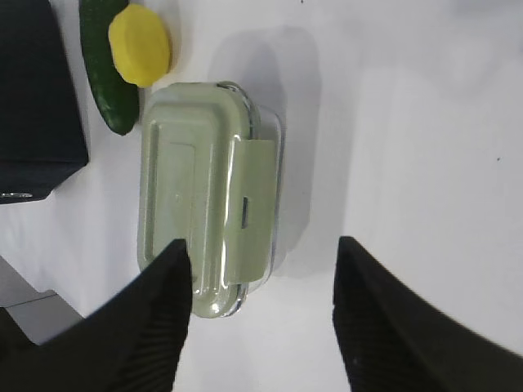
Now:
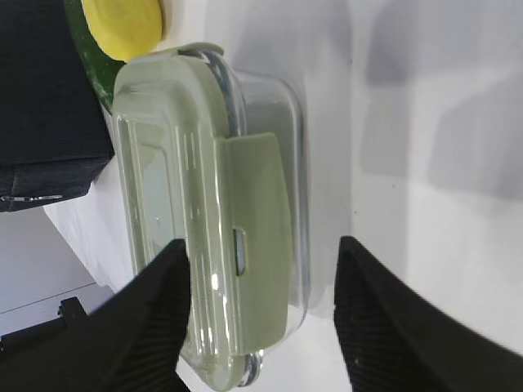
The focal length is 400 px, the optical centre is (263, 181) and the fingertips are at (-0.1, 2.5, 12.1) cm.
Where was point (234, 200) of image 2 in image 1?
[247, 179]
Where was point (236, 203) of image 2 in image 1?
[248, 181]
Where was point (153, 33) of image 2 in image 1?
[163, 67]
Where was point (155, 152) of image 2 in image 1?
[185, 148]
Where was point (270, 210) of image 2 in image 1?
[265, 189]
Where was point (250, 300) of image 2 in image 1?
[247, 245]
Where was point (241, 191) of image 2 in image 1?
[251, 174]
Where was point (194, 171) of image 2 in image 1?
[221, 159]
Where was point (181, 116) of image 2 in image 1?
[217, 123]
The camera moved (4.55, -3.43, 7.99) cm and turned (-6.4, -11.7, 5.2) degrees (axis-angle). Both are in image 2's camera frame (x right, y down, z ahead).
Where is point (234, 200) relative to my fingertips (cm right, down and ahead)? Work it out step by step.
Same point in image 1: (247, 179)
Lens distortion: small
Without the rotation = (247, 179) rotated by (6.4, 11.7, -5.2) degrees = (327, 131)
Disparity in x = 327 − 234 = 93 px
Pixels from centre = 327 − 263 = 64 px
Depth = (focal length × move right − pixels from centre × move ahead) / disparity = (400 × 4.55 − 64 × 7.99) / 93 = (1820 − 511.36) / 93 = 1308.64 / 93 = 14.1 cm
Right of the camera = (x − centre x) × depth / focal length = (234 − 263) × 14.1 / 400 = -1.0 cm
Down from the camera = (y − centre y) × depth / focal length = (200 − 181) × 14.1 / 400 = 0.7 cm
Offset = (right, down, depth) − fingertips = (-1.0, 0.7, 14.1) − (-0.1, 2.5, 12.1) = (-0.9, -1.8, 2.0) cm
Between the fingers? no
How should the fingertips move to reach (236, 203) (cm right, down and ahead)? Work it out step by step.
Same point in image 1: (248, 181)
Lens distortion: small
Without the rotation = (248, 181) rotated by (6.4, 11.7, -5.2) degrees = (328, 133)
Disparity in x = 328 − 236 = 92 px
Pixels from centre = 328 − 263 = 65 px
Depth = (focal length × move right − pixels from centre × move ahead) / disparity = (400 × 4.55 − 65 × 7.99) / 92 = (1820 − 519.35) / 92 = 1300.65 / 92 = 14.1 cm
Right of the camera = (x − centre x) × depth / focal length = (236 − 263) × 14.1 / 400 = -1.0 cm
Down from the camera = (y − centre y) × depth / focal length = (203 − 181) × 14.1 / 400 = 0.8 cm
Offset = (right, down, depth) − fingertips = (-1.0, 0.8, 14.1) − (-0.1, 2.5, 12.1) = (-0.9, -1.7, 2.0) cm
Between the fingers? no
